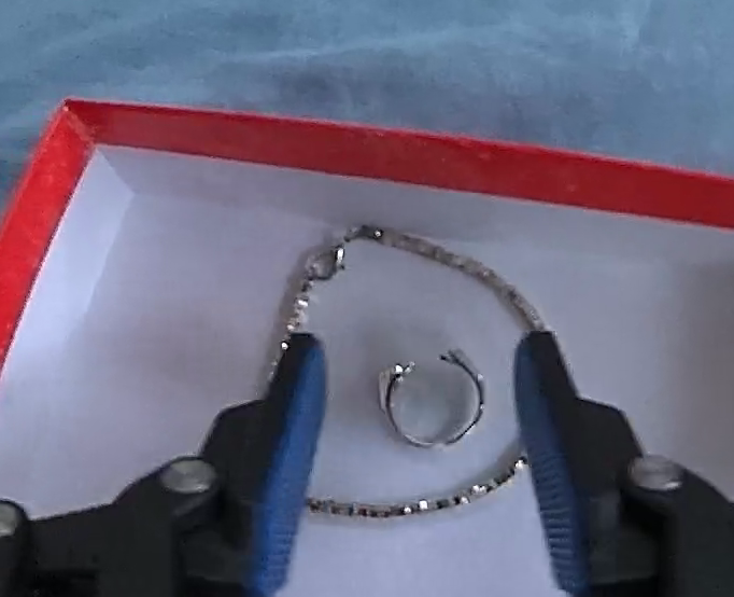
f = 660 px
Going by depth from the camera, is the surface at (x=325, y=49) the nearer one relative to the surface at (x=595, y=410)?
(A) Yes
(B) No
B
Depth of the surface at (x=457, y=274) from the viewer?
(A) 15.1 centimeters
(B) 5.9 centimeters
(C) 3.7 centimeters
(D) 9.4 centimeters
A
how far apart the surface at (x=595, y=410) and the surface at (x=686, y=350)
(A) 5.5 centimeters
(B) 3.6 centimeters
A
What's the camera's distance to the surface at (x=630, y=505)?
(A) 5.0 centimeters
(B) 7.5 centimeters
B
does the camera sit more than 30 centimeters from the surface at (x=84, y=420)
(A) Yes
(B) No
B
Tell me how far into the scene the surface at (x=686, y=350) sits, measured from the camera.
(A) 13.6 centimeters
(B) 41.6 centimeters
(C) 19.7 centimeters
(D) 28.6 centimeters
A
